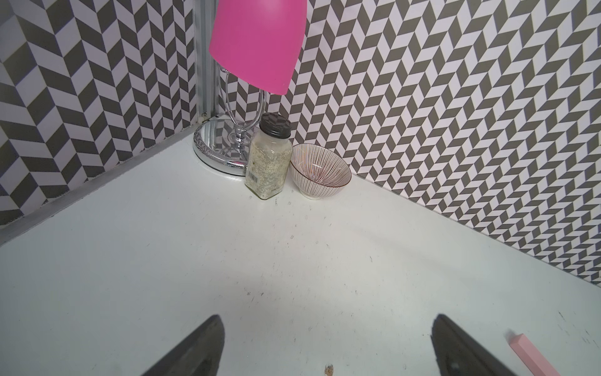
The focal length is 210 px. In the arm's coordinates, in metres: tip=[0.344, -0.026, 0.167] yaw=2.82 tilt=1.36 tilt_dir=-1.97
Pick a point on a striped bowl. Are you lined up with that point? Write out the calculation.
Striped bowl: pixel (321, 175)
Where the gripper would land, going straight down: below the picture
Offset right in the picture ~ 0.044 m
Offset up in the picture ~ 0.312 m
Picture right, in the arm's axes = (cos(yaw), sin(yaw)) = (cos(2.82), sin(2.82)) = (-0.949, 0.316)
Picture up, in the arm's axes = (-sin(yaw), cos(yaw)) = (-0.316, -0.949)
Move = offset right * picture right + offset up * picture up = 0.044 * (-0.949, 0.316) + 0.312 * (-0.316, -0.949) = (-0.140, -0.282) m
New position = tip + move = (0.344, -0.026) + (-0.140, -0.282) = (0.204, -0.308) m
Distance to move = sqrt((-0.140)**2 + (-0.282)**2) = 0.315 m
Lined up (within 0.02 m)? 0.315 >= 0.02, so no
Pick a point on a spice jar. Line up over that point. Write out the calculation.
Spice jar: pixel (268, 162)
Where the gripper would land, going straight down: below the picture
Offset right in the picture ~ -0.053 m
Offset up in the picture ~ 0.225 m
Picture right, in the arm's axes = (cos(yaw), sin(yaw)) = (cos(2.82), sin(2.82)) = (-0.949, 0.316)
Picture up, in the arm's axes = (-sin(yaw), cos(yaw)) = (-0.316, -0.949)
Move = offset right * picture right + offset up * picture up = -0.053 * (-0.949, 0.316) + 0.225 * (-0.316, -0.949) = (-0.021, -0.230) m
New position = tip + move = (0.344, -0.026) + (-0.021, -0.230) = (0.323, -0.256) m
Distance to move = sqrt((-0.021)**2 + (-0.230)**2) = 0.231 m
Lined up before moving (within 0.02 m)? 0.231 >= 0.02, so no
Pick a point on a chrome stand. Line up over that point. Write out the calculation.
Chrome stand: pixel (214, 146)
Where the gripper would land, going straight down: below the picture
Offset right in the picture ~ -0.153 m
Offset up in the picture ~ 0.304 m
Picture right, in the arm's axes = (cos(yaw), sin(yaw)) = (cos(2.82), sin(2.82)) = (-0.949, 0.316)
Picture up, in the arm's axes = (-sin(yaw), cos(yaw)) = (-0.316, -0.949)
Move = offset right * picture right + offset up * picture up = -0.153 * (-0.949, 0.316) + 0.304 * (-0.316, -0.949) = (0.049, -0.337) m
New position = tip + move = (0.344, -0.026) + (0.049, -0.337) = (0.393, -0.363) m
Distance to move = sqrt(0.049**2 + (-0.337)**2) = 0.341 m
Lined up before moving (within 0.02 m)? 0.341 >= 0.02, so no
